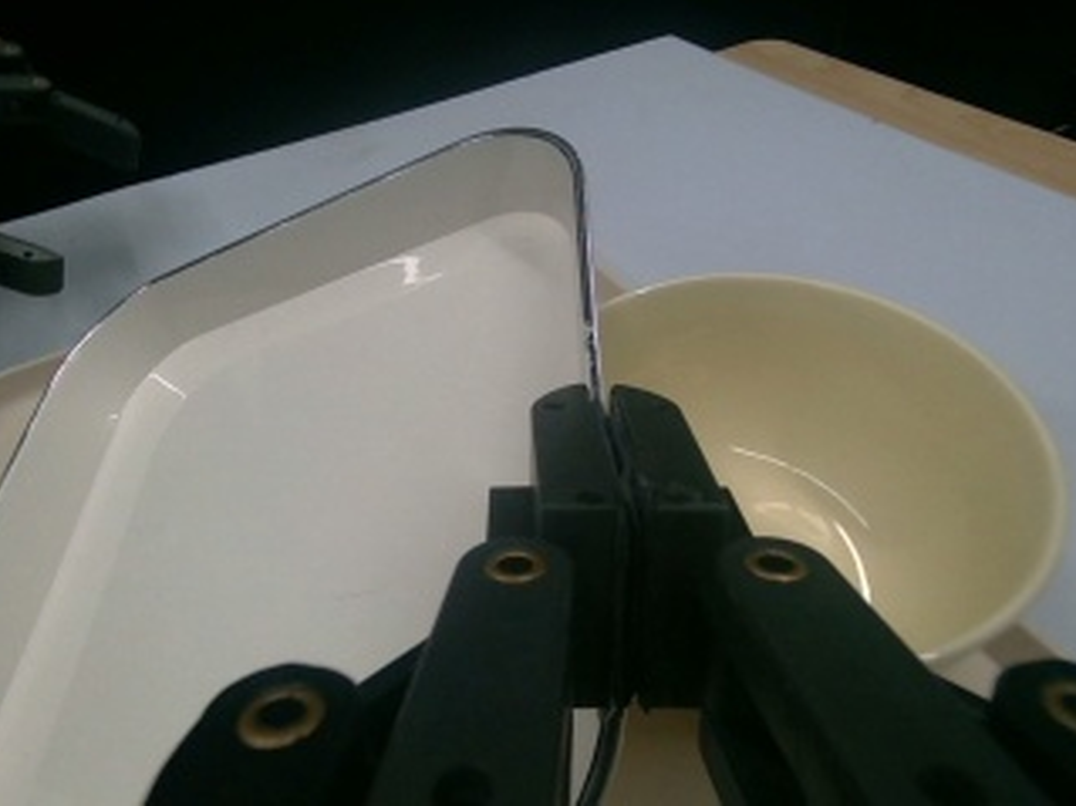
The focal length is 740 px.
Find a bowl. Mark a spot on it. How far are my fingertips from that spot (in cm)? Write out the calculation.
Where the fingertips would meet: pixel (593, 444), depth ≈ 11.2 cm
Bowl: pixel (875, 443), depth ≈ 20.7 cm
Ahead = object depth - fingertip depth = 20.7 - 11.2 = 9.5 cm
Right of the fingertips ≈ 8.8 cm
Down from the fingertips ≈ 0.5 cm
Straight-line distance = sqrt(ahead^2 + right^2 + down^2) = sqrt(9.5^2 + 8.8^2 + 0.5^2) = 13.0 cm
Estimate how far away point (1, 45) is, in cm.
34.5
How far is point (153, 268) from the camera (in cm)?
37.7
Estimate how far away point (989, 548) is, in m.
0.17
